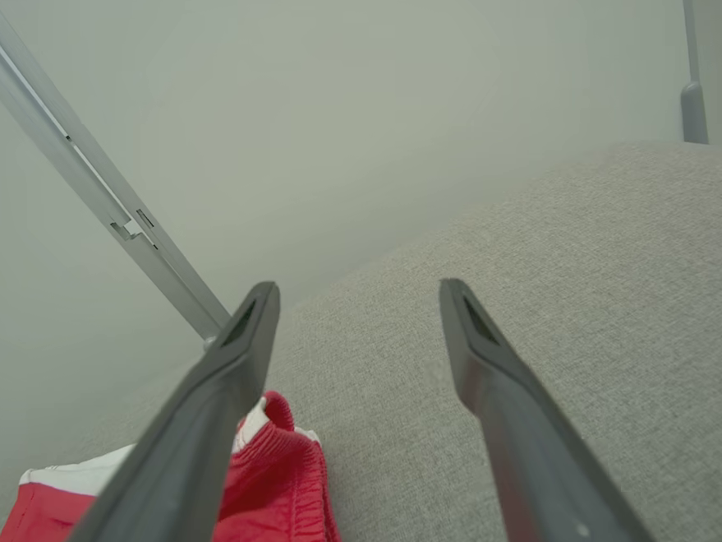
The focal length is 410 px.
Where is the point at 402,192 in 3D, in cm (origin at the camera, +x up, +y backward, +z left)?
(13.9, -71.9, -7.4)

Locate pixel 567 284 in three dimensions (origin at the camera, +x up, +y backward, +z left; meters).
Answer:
(-0.009, -0.276, -0.138)

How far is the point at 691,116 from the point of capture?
2.476 feet

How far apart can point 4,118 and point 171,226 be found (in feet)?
0.91

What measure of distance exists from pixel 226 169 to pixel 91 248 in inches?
10.49

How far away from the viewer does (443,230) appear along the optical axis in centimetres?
42.2

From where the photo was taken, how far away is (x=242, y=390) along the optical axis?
0.272ft

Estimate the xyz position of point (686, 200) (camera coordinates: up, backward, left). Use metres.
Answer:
(0.052, -0.299, -0.239)

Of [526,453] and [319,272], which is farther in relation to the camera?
[319,272]

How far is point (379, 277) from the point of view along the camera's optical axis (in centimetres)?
40.0

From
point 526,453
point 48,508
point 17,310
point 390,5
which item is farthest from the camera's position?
point 17,310

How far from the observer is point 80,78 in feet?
1.81

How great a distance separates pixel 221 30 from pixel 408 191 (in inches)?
15.24

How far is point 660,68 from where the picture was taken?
0.72 meters

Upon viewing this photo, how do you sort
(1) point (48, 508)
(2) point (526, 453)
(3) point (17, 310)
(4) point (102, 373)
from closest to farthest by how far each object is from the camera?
(2) point (526, 453)
(1) point (48, 508)
(3) point (17, 310)
(4) point (102, 373)

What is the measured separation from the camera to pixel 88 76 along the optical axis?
55.2 centimetres

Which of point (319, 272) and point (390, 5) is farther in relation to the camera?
point (319, 272)

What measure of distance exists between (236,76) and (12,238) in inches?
17.74

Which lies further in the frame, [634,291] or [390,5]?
[390,5]

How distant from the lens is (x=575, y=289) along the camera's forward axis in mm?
269

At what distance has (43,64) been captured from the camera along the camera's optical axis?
0.53 meters

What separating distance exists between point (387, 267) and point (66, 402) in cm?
74.3

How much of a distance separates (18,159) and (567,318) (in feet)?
2.46
